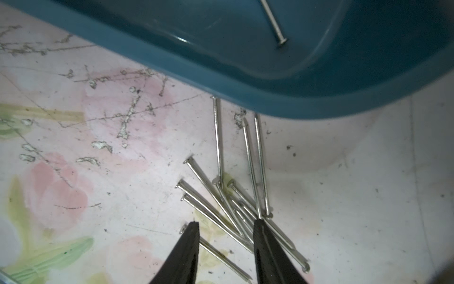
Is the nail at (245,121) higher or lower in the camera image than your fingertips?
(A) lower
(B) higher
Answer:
(B)
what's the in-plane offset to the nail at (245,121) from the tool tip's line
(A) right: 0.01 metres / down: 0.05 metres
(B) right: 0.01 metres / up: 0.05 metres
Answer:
(B)
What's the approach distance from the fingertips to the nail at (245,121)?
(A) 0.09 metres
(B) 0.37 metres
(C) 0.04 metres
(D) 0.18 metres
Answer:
(C)
